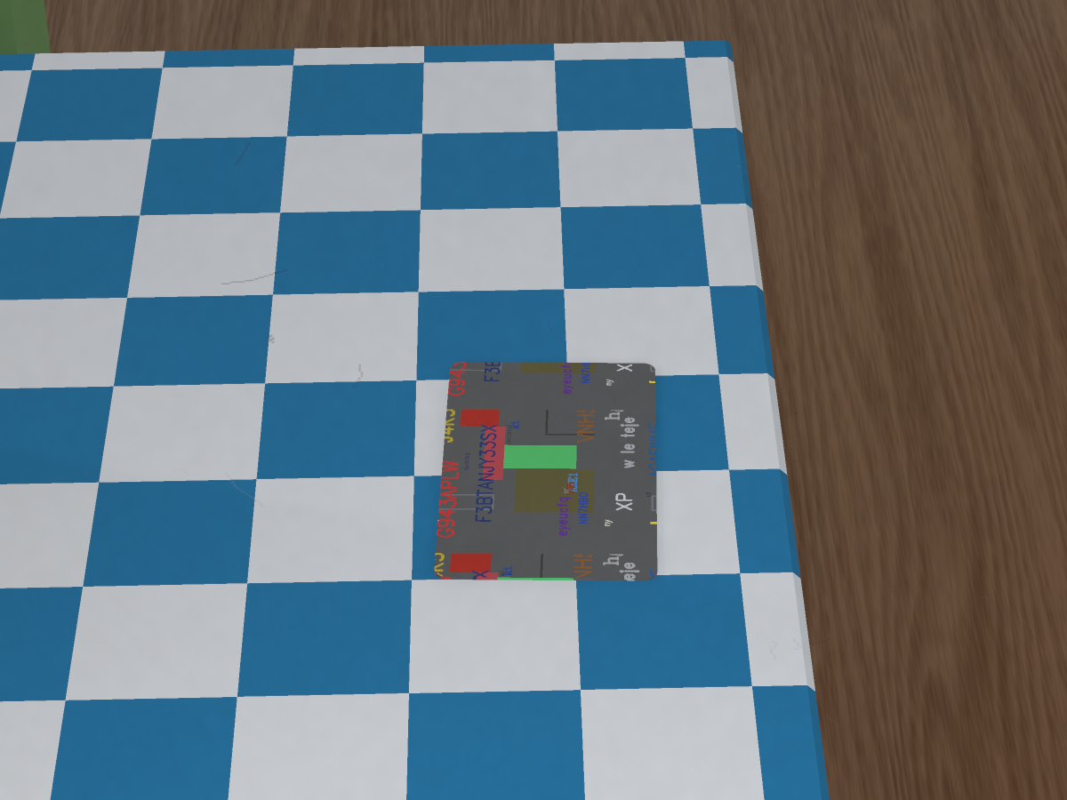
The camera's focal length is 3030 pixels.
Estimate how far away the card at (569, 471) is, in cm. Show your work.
Actual span ≈ 5.4 cm
Edge pixels: (442, 470), (655, 472)
Span in pixels = √((655 − 442)² + (472 − 470)²) = 213 px
Distance from the camera = focal length × actual span ÷ span in pixels = 3030 × 5.4 ÷ 213 = 76.8 cm
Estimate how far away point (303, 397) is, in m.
0.788
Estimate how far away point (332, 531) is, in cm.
74.5
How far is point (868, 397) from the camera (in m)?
2.309
